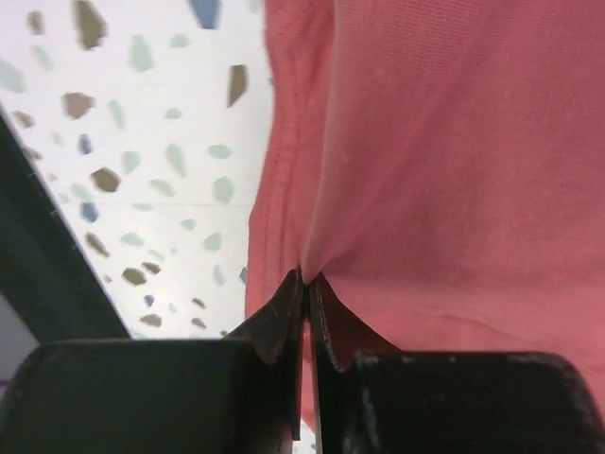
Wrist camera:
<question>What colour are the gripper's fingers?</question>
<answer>Black</answer>
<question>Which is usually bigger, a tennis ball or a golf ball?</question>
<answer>A tennis ball is bigger than a golf ball.</answer>
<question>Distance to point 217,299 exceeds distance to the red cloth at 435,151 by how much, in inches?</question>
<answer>3.6 in</answer>
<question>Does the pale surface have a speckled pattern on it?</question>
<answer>Yes, it is covered with scattered speckles.</answer>
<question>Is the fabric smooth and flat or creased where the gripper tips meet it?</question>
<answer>Creased</answer>
